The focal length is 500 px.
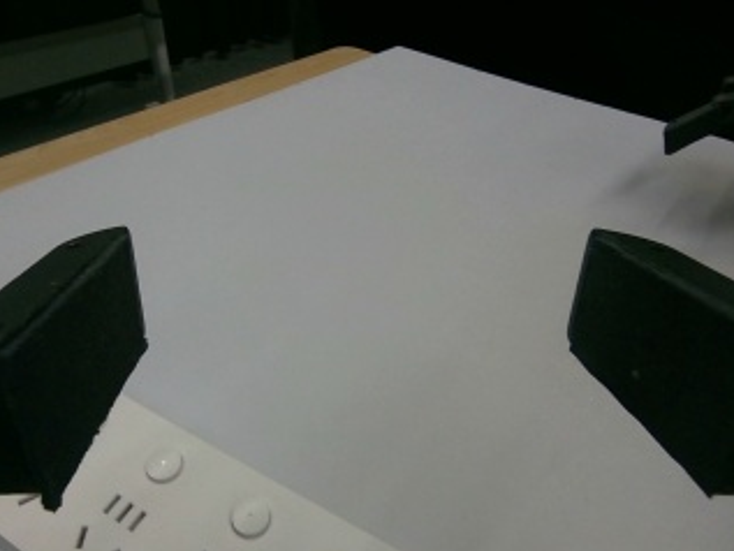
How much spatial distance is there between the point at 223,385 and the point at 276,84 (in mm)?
485

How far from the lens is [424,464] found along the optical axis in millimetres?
244

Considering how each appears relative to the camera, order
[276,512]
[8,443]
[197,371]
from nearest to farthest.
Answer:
[8,443], [276,512], [197,371]

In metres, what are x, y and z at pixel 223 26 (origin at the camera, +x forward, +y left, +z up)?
(2.781, 0.817, 1.415)

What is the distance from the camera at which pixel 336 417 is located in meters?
0.259

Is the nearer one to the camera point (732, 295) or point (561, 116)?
point (732, 295)

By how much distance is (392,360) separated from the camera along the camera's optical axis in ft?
0.958

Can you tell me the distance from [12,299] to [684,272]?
0.100 m

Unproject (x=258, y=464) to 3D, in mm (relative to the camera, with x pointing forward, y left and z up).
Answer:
(234, 52, -90)

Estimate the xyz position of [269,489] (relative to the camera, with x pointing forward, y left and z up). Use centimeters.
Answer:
(19.2, 3.8, -8.3)

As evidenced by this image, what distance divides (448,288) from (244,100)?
388 mm

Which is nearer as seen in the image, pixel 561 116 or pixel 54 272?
pixel 54 272

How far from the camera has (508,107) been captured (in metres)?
0.595

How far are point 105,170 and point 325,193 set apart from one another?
0.641ft

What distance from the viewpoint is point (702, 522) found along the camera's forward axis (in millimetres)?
237

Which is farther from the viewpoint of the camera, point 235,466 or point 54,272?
point 235,466

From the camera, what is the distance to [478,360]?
0.977 feet

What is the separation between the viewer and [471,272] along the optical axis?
359 millimetres

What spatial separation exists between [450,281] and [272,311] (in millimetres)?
123

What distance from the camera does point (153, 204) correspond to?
1.272 ft

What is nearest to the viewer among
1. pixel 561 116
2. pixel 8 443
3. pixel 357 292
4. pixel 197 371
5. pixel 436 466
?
pixel 8 443

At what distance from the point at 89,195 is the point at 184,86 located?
94.96 inches

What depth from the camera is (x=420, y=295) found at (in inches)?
13.25
